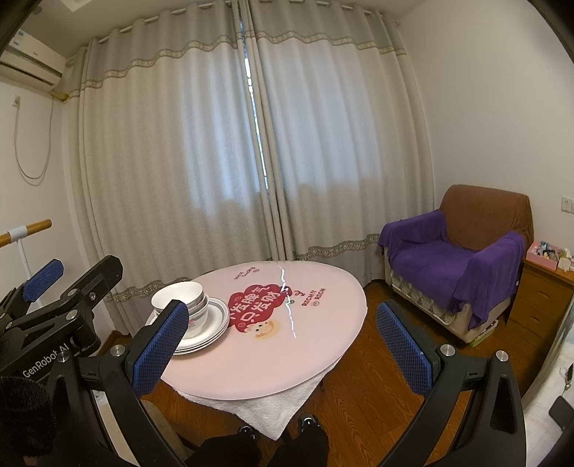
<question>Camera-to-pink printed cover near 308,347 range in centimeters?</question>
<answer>33.5 centimeters</answer>
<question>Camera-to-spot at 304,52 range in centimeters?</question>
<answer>107.9 centimeters</answer>
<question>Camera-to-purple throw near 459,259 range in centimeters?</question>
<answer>105.3 centimeters</answer>
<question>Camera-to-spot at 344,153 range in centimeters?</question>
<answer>128.9 centimeters</answer>
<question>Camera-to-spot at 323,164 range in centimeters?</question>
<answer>126.5 centimeters</answer>
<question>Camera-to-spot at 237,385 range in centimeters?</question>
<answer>27.1 centimeters</answer>
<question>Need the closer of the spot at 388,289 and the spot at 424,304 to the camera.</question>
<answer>the spot at 424,304</answer>
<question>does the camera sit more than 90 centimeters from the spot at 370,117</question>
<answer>yes</answer>
